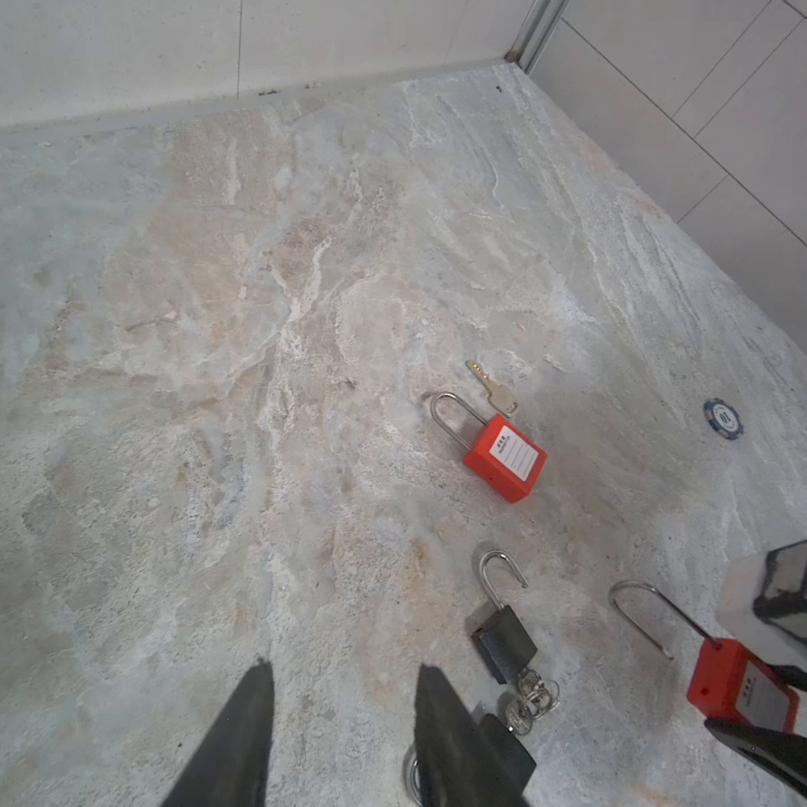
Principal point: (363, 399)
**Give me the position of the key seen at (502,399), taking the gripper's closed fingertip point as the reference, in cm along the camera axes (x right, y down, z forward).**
[12.7, -7.2, 26.1]

